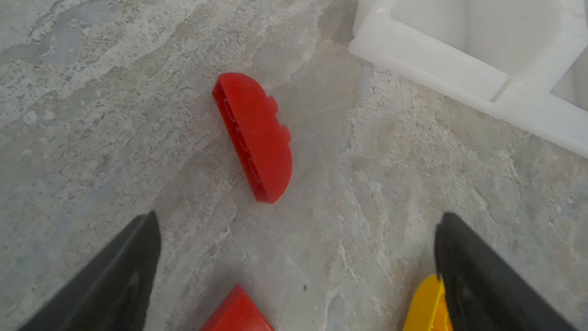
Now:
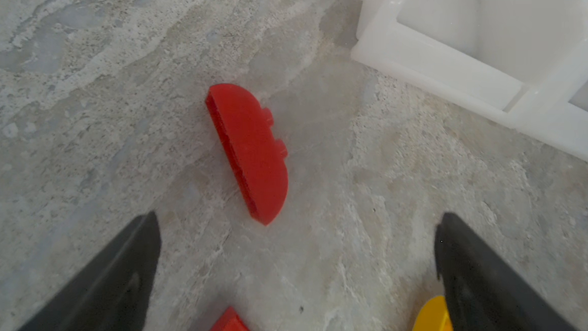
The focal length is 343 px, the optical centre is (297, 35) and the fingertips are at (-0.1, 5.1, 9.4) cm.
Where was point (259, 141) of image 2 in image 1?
[266, 125]
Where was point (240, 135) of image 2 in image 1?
[248, 120]
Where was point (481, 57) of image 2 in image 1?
[469, 51]
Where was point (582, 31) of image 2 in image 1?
[559, 26]
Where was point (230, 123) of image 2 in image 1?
[238, 109]
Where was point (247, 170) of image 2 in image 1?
[254, 153]
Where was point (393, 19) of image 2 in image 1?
[387, 14]
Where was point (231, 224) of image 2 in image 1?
[237, 208]
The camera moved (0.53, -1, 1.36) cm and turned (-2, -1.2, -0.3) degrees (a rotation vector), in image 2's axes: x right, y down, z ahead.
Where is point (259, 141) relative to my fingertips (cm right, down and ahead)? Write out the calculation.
Same point in image 1: (266, 125)
Lens distortion: small
Without the rotation = (266, 125) rotated by (2, 1.2, 0.3) degrees = (273, 112)
Shift in y = 112 - 141 = -29 px
Pixels from centre = 112 - 35 = 77 px
Depth = (focal length * move down - pixels from centre * move ahead) / shift = (343 * (-1) - 77 * 1.36) / (-29) = (-343 - 104.72) / (-29) = -447.72 / (-29) = 15.4 cm
Right of the camera: about -1.7 cm
Down from the camera: about 4.4 cm
From the fingertips = (right, down, depth) - fingertips = (-1.7, 4.4, 15.4) - (-0.1, 5.1, 9.4) = (-1.6, -0.7, 6.0) cm
Between the fingers? no
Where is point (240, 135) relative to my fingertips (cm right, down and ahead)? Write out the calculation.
Same point in image 1: (248, 120)
Lens distortion: small
Without the rotation = (248, 120) rotated by (2, 1.2, 0.3) degrees = (255, 107)
Shift in y = 107 - 135 = -28 px
Pixels from centre = 107 - 35 = 72 px
Depth = (focal length * move down - pixels from centre * move ahead) / shift = (343 * (-1) - 72 * 1.36) / (-28) = (-343 - 97.92) / (-28) = -440.92 / (-28) = 15.7 cm
Right of the camera: about -2.6 cm
Down from the camera: about 4.3 cm
From the fingertips = (right, down, depth) - fingertips = (-2.6, 4.3, 15.7) - (-0.1, 5.1, 9.4) = (-2.5, -0.8, 6.3) cm
Between the fingers? no
